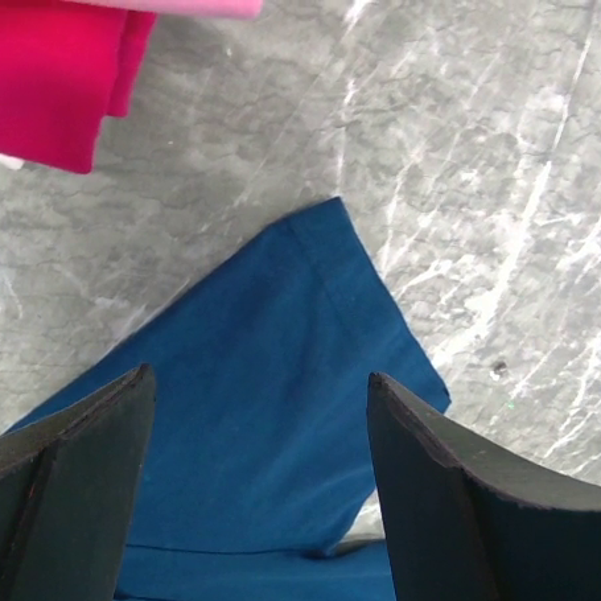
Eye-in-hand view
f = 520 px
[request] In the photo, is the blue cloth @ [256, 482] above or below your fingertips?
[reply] below
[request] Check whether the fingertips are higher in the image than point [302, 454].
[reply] yes
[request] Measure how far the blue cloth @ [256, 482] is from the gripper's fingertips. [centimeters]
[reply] 14.3 centimetres
